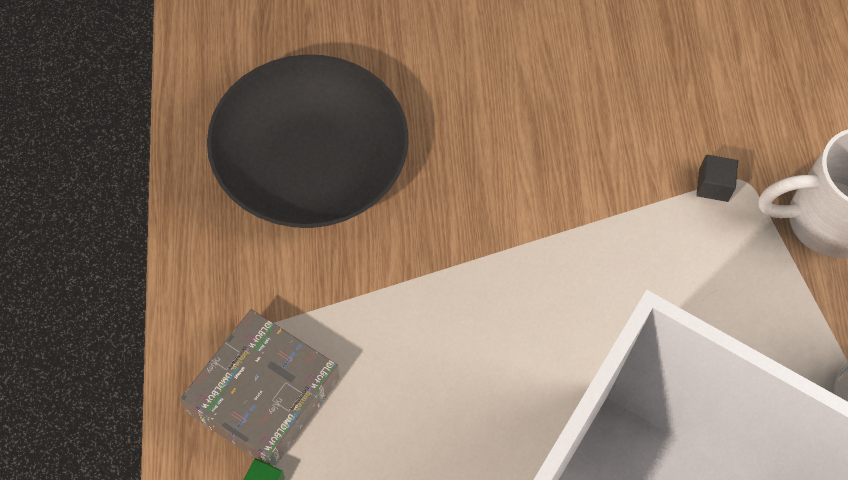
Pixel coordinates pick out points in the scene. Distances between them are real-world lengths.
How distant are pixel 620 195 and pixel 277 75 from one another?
288 millimetres

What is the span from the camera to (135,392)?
175.8cm

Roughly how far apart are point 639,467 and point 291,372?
25.4cm

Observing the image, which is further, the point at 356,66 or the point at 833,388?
the point at 356,66

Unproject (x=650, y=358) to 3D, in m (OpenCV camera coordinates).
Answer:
(0.146, 0.077, 0.783)

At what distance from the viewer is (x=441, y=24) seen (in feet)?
3.35

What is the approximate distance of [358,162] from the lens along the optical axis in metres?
0.95

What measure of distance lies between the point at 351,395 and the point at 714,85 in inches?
15.71

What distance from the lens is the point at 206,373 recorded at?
2.774 feet

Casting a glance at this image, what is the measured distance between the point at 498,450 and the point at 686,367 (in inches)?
6.40

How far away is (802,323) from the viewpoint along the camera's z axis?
90.9 centimetres

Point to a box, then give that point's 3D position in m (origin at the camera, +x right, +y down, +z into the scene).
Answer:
[260, 388], at (-0.114, 0.103, 0.842)

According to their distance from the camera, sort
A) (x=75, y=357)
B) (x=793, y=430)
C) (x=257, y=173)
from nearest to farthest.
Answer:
(x=793, y=430) < (x=257, y=173) < (x=75, y=357)

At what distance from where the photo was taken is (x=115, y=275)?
1.84 meters

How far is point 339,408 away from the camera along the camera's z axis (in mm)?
869

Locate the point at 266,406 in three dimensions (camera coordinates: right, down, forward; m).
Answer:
(-0.109, 0.115, 0.836)

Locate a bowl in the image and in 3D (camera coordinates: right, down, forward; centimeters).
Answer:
(307, 141), at (-9.2, -7.8, 96.1)

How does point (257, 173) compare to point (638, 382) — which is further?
point (257, 173)

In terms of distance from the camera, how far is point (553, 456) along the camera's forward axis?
0.68 metres
